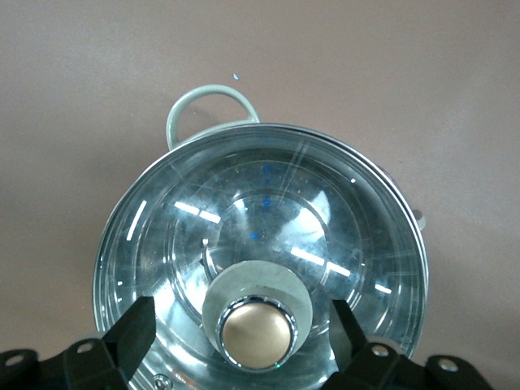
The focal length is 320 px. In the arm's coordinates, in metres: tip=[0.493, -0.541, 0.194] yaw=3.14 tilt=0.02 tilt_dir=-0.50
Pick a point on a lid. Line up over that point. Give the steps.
Lid: at (279, 194)
Spot straight below the gripper: (244, 310)
Error right in the picture ≈ 0.025 m
Error up in the picture ≈ 0.053 m
Picture right, in the arm's axes = (cos(yaw), sin(yaw)) = (cos(3.14), sin(3.14)) = (-1.000, 0.002)
Picture up, in the arm's axes = (-sin(yaw), cos(yaw)) = (-0.002, -1.000)
Move = error right × picture right + error up × picture up = 0.025 × (-1.000, 0.002) + 0.053 × (-0.002, -1.000) = (-0.025, -0.053) m
Goal = tip + move = (0.493, -0.541) + (-0.025, -0.053) = (0.468, -0.594) m
Length of the move = √((-0.025)² + (-0.053)²) = 0.059 m
Already lined up (within 0.02 m)? 0.059 ≥ 0.02, so no
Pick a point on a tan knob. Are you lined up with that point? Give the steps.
Tan knob: at (257, 331)
Spot straight below the gripper: (244, 310)
Error right in the picture ≈ 0.007 m
Error up in the picture ≈ -0.012 m
Picture right, in the arm's axes = (cos(yaw), sin(yaw)) = (cos(3.14), sin(3.14)) = (-1.000, 0.002)
Picture up, in the arm's axes = (-sin(yaw), cos(yaw)) = (-0.002, -1.000)
Move = error right × picture right + error up × picture up = 0.007 × (-1.000, 0.002) + (-0.012) × (-0.002, -1.000) = (-0.007, 0.012) m
Goal = tip + move = (0.493, -0.541) + (-0.007, 0.012) = (0.486, -0.529) m
Length of the move = √((-0.007)² + 0.012²) = 0.014 m
Lined up (within 0.02 m)? 0.014 < 0.02, so yes
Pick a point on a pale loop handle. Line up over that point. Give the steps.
Pale loop handle: at (203, 91)
Spot straight below the gripper: (244, 310)
Error right in the picture ≈ -0.040 m
Error up in the picture ≈ 0.147 m
Picture right, in the arm's axes = (cos(yaw), sin(yaw)) = (cos(3.14), sin(3.14)) = (-1.000, 0.002)
Picture up, in the arm's axes = (-sin(yaw), cos(yaw)) = (-0.002, -1.000)
Move = error right × picture right + error up × picture up = -0.040 × (-1.000, 0.002) + 0.147 × (-0.002, -1.000) = (0.040, -0.147) m
Goal = tip + move = (0.493, -0.541) + (0.040, -0.147) = (0.533, -0.688) m
Length of the move = √(0.040² + (-0.147)²) = 0.152 m
Already lined up (within 0.02 m)? 0.152 ≥ 0.02, so no
